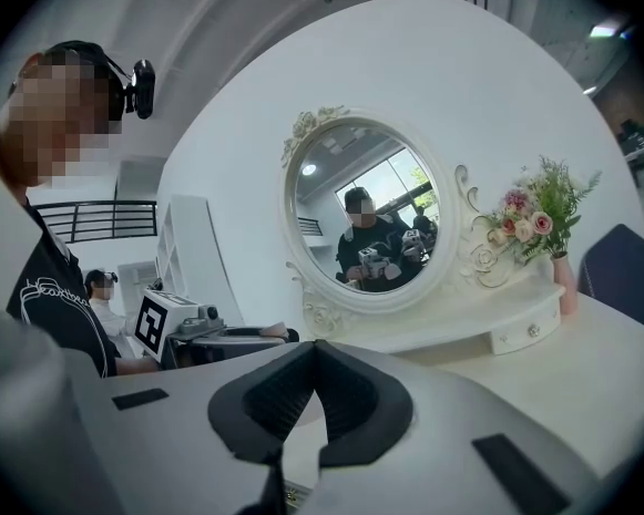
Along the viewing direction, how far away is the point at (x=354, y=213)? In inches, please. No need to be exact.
21 inches
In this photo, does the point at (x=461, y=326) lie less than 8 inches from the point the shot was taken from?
no
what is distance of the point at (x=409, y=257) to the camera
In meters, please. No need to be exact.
0.45 meters
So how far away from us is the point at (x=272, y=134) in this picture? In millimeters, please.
650 millimeters
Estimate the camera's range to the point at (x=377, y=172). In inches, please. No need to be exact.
18 inches
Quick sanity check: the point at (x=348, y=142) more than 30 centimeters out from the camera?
yes
